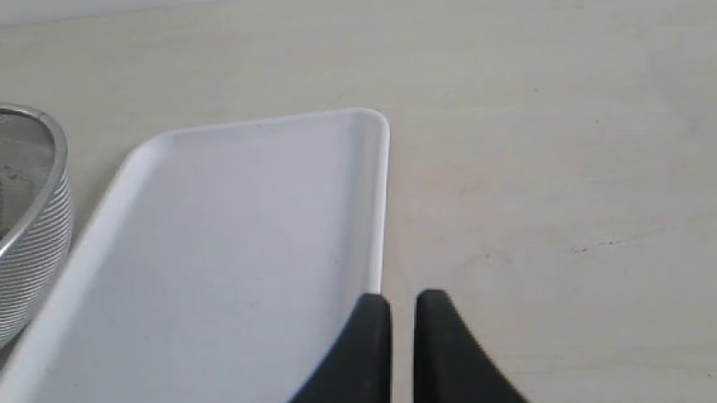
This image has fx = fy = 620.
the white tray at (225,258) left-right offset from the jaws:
105 mm to the left
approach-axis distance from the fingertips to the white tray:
239 mm
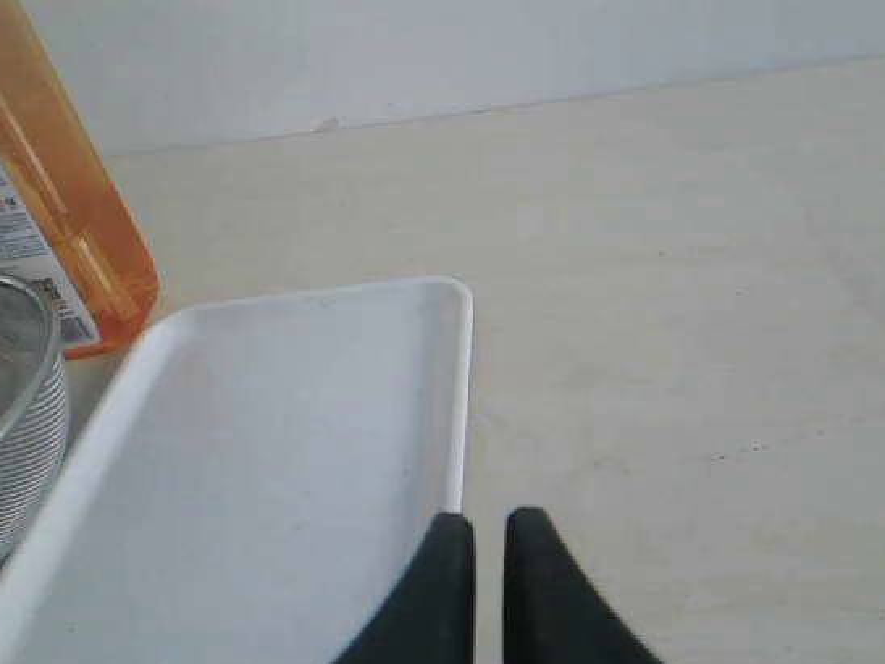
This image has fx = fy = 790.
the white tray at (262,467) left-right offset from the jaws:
105 mm to the left
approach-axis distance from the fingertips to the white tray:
239 mm
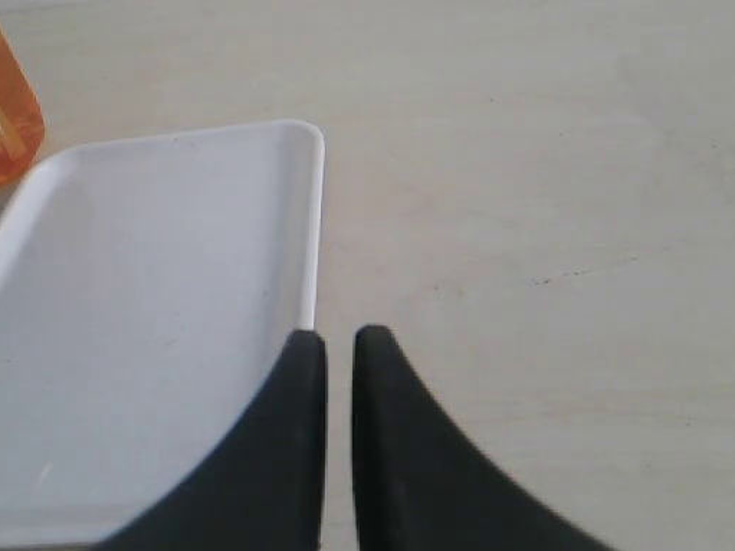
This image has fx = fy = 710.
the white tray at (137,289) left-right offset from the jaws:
105 mm to the left
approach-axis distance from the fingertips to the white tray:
239 mm
